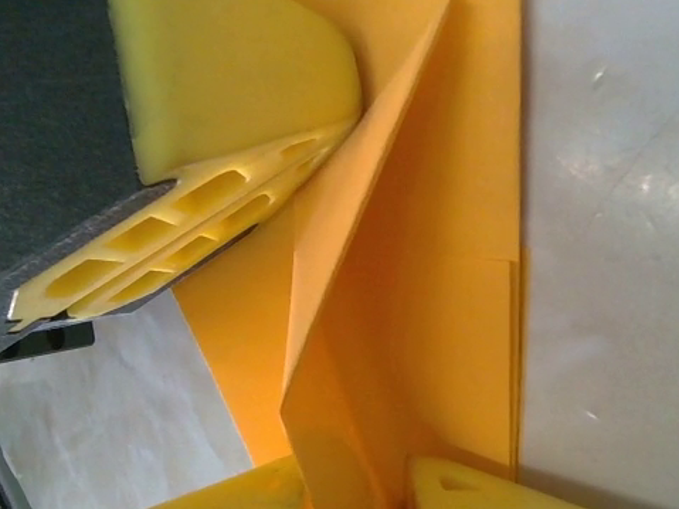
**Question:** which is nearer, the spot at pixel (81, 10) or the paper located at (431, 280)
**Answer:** spot at pixel (81, 10)

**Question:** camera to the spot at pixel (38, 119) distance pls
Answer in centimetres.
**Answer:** 6.5

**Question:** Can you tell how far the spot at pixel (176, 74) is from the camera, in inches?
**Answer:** 2.7

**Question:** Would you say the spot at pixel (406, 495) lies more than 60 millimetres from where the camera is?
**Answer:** yep

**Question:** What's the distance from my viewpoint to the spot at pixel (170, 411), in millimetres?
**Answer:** 163

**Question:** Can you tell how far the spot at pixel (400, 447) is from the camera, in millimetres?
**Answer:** 94

